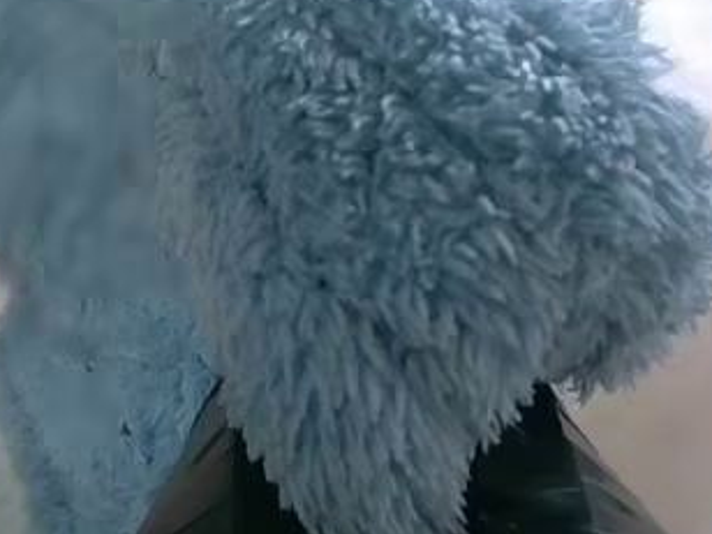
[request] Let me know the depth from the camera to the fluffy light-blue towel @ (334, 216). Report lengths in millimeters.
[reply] ~61 millimeters
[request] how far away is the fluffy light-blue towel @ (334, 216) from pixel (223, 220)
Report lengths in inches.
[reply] ~0.4 inches
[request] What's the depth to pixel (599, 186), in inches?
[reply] ~2.5 inches
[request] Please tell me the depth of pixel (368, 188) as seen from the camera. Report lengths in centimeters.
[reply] ~6.2 centimeters
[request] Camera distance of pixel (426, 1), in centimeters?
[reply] ~6.5 centimeters
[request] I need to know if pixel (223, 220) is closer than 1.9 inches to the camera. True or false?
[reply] false
